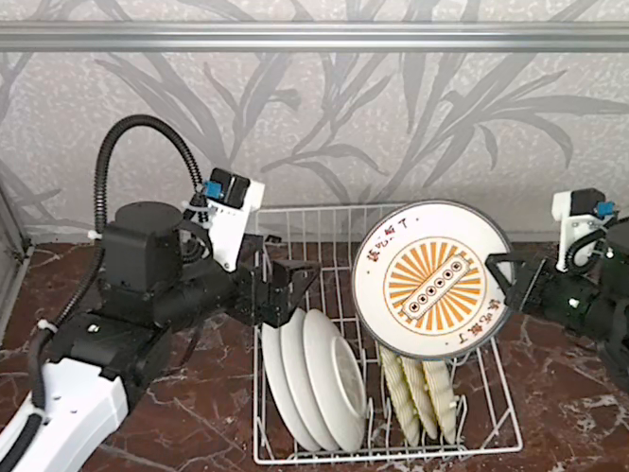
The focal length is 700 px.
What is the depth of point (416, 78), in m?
1.049
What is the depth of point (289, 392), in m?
0.851
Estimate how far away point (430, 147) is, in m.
1.140
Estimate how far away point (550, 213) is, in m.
0.765
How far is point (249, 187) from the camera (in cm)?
66.6
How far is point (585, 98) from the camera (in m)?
1.070
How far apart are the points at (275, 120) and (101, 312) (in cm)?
58.2
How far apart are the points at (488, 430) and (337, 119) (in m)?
0.528
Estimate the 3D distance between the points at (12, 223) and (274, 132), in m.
0.494
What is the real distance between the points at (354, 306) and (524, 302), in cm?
21.0
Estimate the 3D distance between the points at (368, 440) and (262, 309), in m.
0.335
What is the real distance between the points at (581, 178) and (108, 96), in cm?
78.8
